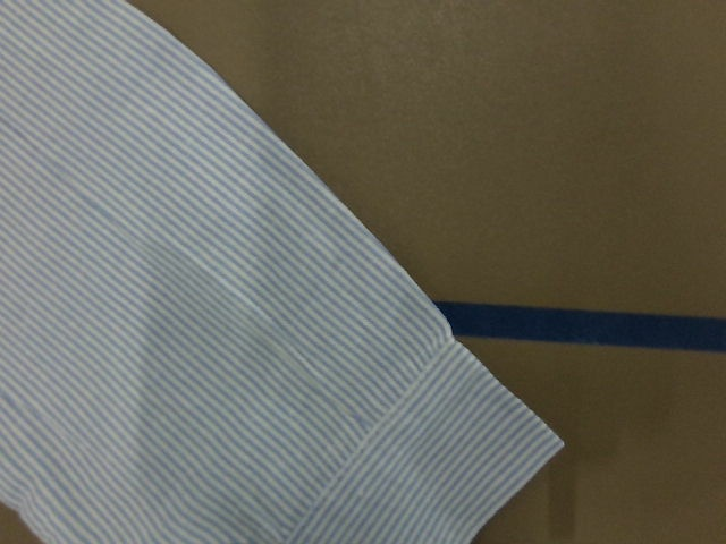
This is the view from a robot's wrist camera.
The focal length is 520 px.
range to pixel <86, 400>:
157 mm
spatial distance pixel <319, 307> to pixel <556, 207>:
74 mm
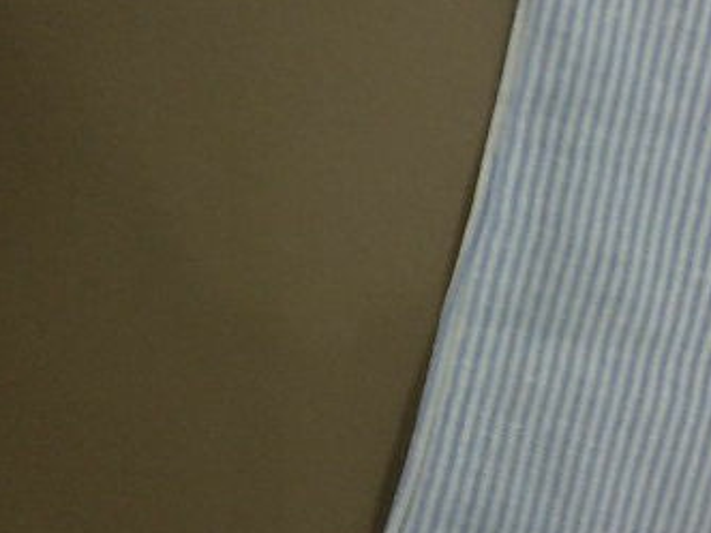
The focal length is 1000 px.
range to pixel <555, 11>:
158 mm
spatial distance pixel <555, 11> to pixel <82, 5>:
75 mm
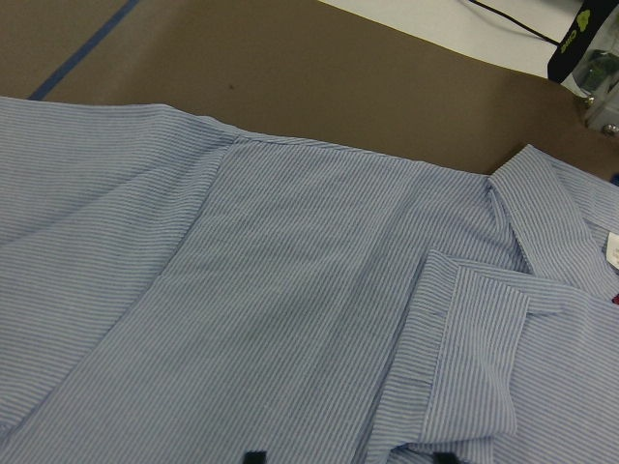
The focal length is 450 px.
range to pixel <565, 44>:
329 mm
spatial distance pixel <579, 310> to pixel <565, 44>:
199 mm
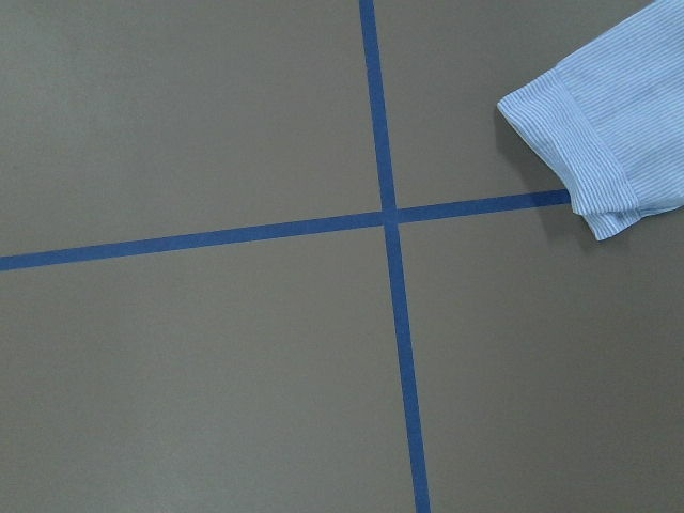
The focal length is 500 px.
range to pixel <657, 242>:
329 mm
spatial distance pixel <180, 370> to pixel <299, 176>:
161 mm
